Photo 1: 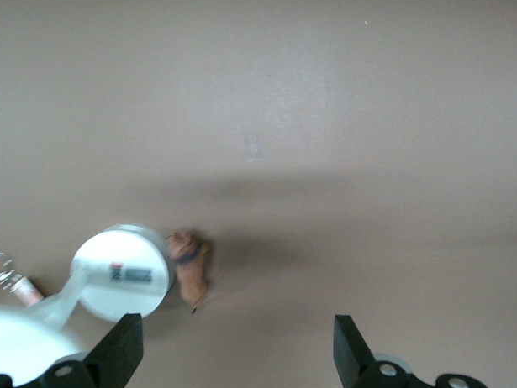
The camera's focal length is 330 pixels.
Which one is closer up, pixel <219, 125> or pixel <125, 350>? pixel <125, 350>
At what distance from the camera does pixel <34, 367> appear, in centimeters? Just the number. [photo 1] 22
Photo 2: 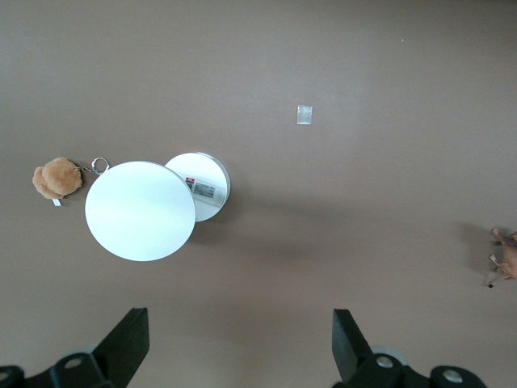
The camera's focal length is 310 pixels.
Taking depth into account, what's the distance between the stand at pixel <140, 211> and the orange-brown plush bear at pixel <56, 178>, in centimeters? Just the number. 28
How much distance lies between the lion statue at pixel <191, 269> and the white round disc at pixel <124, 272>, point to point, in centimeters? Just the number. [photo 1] 9
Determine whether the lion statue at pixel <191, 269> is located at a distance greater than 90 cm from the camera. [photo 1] No
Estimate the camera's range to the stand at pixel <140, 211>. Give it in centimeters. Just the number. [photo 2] 35
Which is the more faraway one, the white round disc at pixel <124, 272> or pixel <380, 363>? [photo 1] white round disc at pixel <124, 272>
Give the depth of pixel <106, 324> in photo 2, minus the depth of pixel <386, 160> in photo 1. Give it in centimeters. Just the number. 22
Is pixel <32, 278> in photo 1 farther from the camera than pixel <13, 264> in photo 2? No
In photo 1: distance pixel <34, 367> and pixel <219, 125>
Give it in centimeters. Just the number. 29
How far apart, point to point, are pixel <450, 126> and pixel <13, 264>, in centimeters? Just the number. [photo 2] 84
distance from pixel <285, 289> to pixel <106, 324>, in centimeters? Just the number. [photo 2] 36
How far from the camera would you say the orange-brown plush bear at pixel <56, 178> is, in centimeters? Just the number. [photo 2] 52
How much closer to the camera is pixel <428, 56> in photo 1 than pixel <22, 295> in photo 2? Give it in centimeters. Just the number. 23
